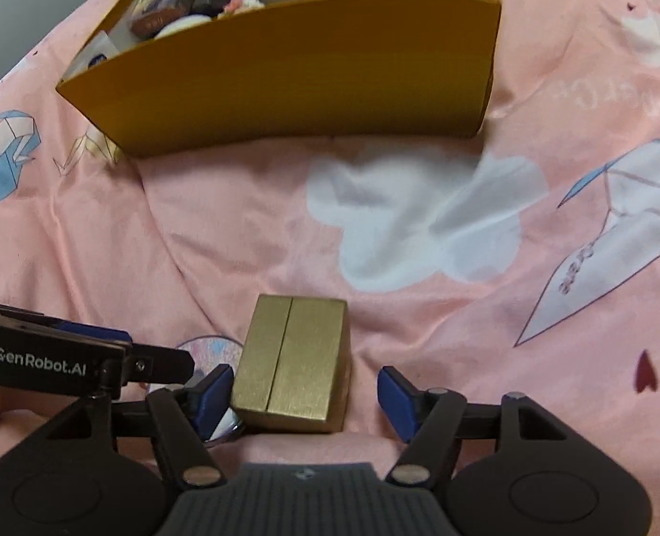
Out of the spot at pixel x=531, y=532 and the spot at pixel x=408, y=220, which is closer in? I'd say the spot at pixel x=531, y=532.
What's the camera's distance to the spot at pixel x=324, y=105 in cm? About 21.4 cm.
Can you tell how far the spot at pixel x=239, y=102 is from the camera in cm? Somewhere near 21.4 cm.
